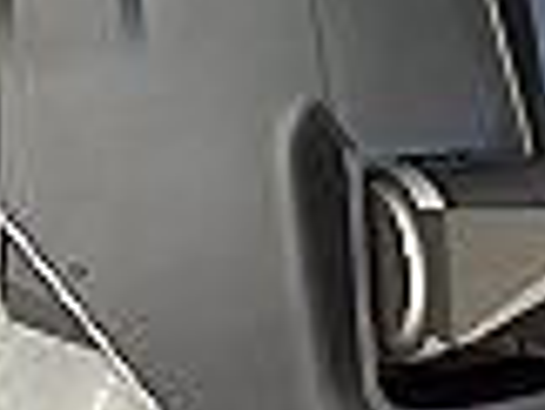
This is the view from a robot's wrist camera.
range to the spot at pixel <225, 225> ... 0.408 meters
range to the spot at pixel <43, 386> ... 0.698 meters
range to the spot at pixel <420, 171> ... 0.375 meters
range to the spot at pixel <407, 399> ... 0.413 meters
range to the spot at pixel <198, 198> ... 0.408 meters
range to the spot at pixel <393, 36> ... 0.500 meters
